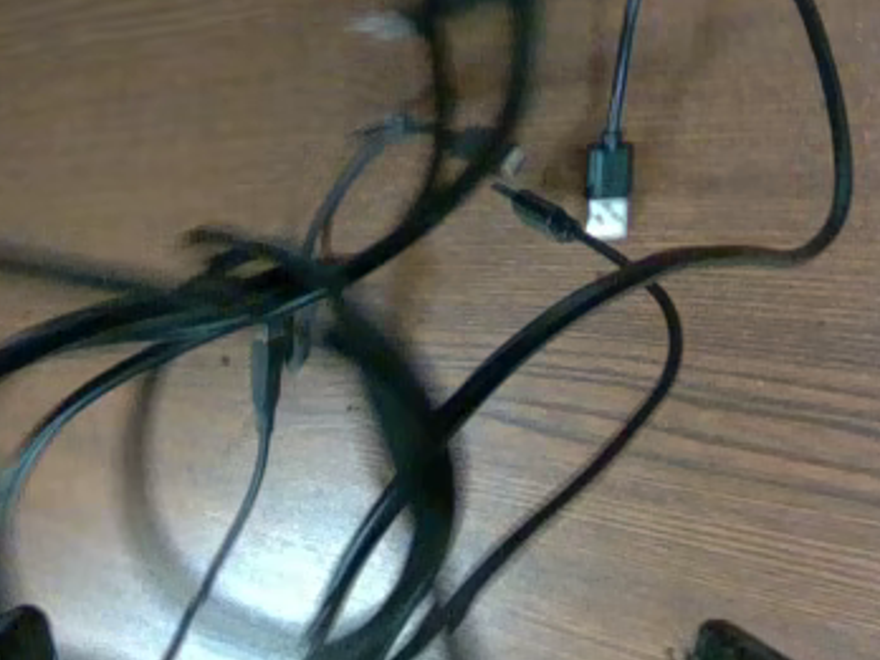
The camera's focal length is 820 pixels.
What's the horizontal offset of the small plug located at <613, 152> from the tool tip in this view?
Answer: Right: 7.3 centimetres
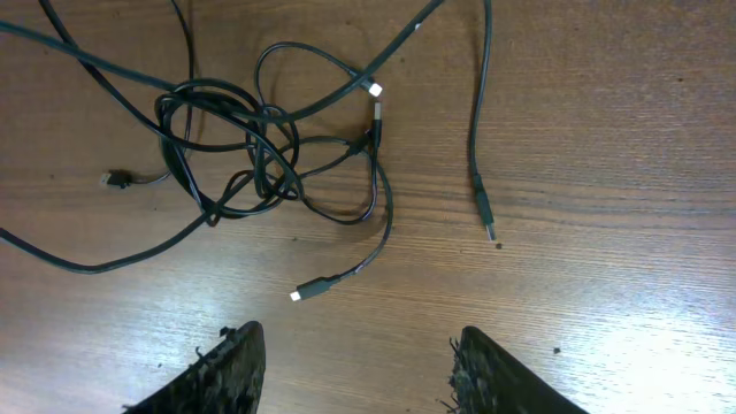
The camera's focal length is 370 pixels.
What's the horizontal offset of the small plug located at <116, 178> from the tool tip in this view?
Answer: Left: 24.6 centimetres
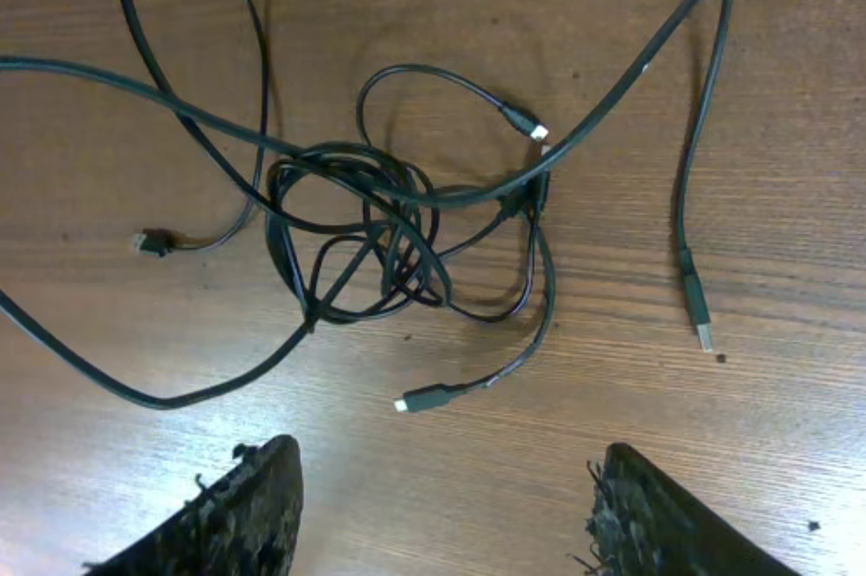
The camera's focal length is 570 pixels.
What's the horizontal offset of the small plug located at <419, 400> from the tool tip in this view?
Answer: Left: 2.3 centimetres
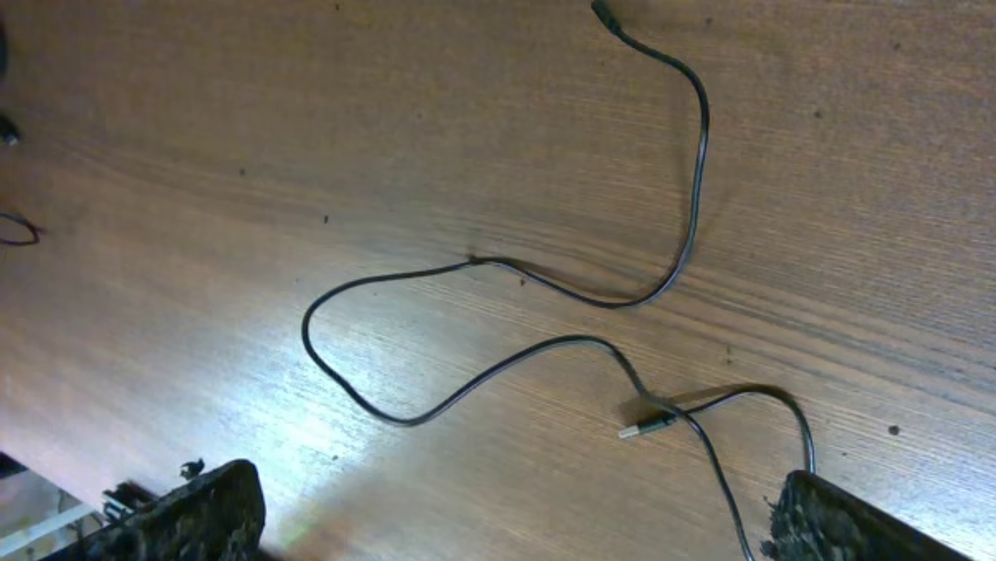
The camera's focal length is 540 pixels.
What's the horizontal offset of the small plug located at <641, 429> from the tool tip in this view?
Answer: Right: 6.7 centimetres
